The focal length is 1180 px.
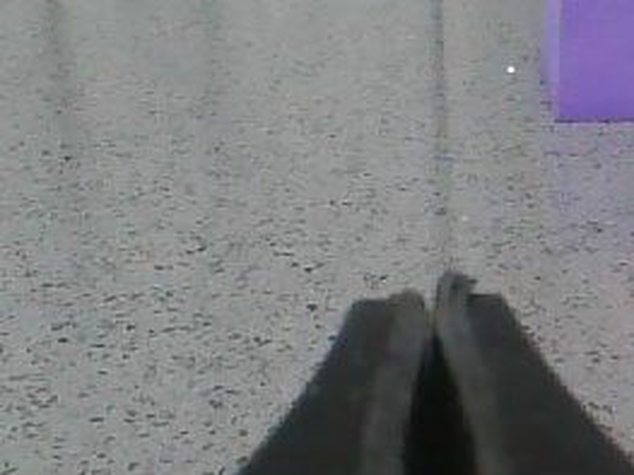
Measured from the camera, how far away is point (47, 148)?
461mm

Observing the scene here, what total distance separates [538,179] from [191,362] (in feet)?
0.50

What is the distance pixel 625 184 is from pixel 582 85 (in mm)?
64

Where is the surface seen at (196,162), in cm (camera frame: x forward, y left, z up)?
(44.1, 4.4, 2.8)

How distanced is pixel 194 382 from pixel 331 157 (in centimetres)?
14.9

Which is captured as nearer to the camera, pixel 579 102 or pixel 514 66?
pixel 579 102

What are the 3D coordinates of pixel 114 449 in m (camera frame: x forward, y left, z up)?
(0.288, 0.046, -0.048)

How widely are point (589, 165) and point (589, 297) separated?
0.10m

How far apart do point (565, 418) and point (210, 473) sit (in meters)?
0.19

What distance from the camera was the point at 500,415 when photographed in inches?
3.62

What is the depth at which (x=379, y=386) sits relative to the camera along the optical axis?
0.10 metres

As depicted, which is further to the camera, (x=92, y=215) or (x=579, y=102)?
(x=579, y=102)

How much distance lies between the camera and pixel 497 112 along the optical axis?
0.47 m

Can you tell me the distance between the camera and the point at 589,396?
0.29 m

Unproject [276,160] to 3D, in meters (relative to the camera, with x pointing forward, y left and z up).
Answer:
(0.440, 0.015, 0.029)

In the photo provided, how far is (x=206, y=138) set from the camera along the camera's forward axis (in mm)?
463

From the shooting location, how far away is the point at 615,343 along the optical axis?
1.019ft

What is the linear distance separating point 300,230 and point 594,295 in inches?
3.94

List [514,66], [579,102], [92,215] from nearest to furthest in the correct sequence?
[92,215] → [579,102] → [514,66]

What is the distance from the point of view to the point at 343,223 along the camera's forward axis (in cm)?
38.8

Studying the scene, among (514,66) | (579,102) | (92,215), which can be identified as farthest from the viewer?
(514,66)

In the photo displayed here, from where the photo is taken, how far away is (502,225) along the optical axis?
379mm
